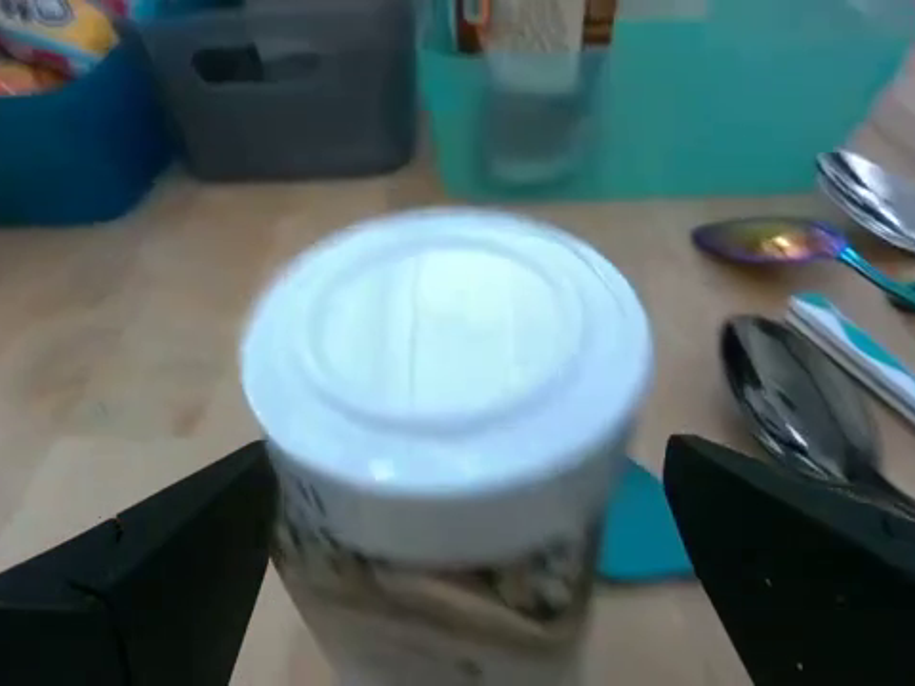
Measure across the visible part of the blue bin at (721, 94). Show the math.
Real size ≈ 17.3 cm
Edge pixels: (427, 107), (882, 92)
Apparent size = √((882 - 427)² + (107 - 92)²) = 455 px
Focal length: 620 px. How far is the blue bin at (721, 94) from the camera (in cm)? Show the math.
Depth = focal length × real size / apparent size = 620 × 17.3 / 455 = 23.6 cm
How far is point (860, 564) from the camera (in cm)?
6.5
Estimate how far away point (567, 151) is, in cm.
25.9
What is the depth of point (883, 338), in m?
0.204
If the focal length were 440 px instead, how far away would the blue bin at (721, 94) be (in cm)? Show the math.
Depth = focal length × real size / apparent size = 440 × 17.3 / 455 = 16.7 cm
